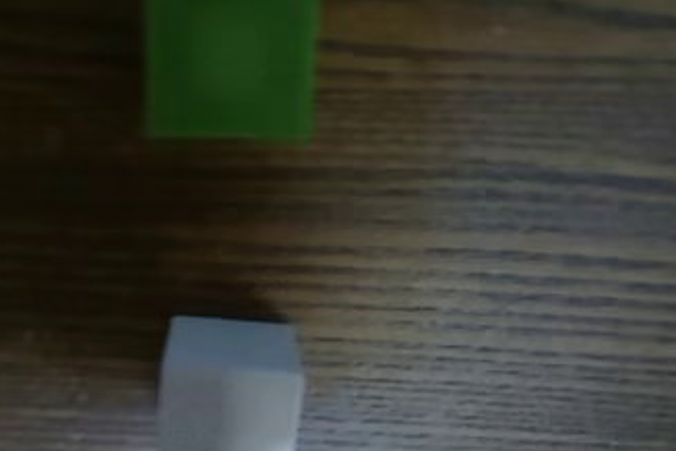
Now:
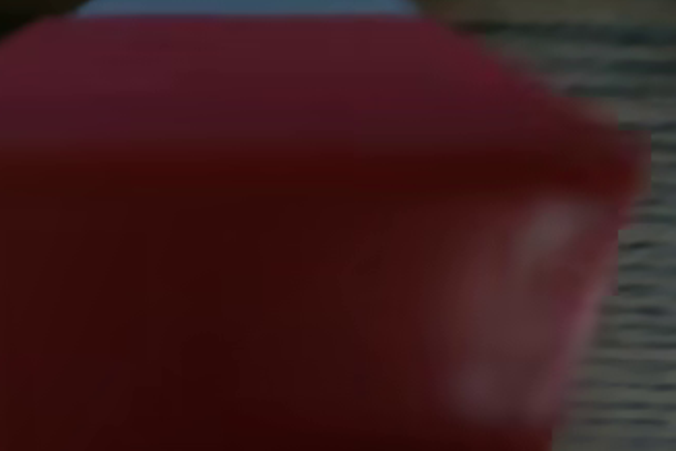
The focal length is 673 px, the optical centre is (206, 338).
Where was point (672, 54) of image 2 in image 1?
[418, 352]
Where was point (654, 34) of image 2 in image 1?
[408, 343]
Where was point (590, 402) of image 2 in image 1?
out of view
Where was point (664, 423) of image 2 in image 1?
out of view
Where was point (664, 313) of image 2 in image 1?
out of view
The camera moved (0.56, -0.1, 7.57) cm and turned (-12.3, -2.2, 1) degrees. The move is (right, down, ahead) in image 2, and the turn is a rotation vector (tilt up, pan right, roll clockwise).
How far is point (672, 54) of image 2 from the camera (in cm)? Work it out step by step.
Match in image 1: (418, 352)
Lens distortion: too large to triangulate
Depth ≈ 6.5 cm
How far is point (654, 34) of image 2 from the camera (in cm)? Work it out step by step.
Match in image 1: (408, 343)
Lens distortion: small
With the camera's turn undone = (408, 343) rotated by (12.3, 2.2, -1) degrees = (440, 192)
Disparity in x = 440 − 654 = -214 px
Pixels from centre = 440 − 206 = 234 px
Depth = (focal length × move right − pixels from centre × move ahead) ÷ disparity = (673 × 0.56 − 234 × 7.57) ÷ (-214) = (376.88 − 1771.38) ÷ (-214) = -1394.5 ÷ (-214) = 6.5 cm
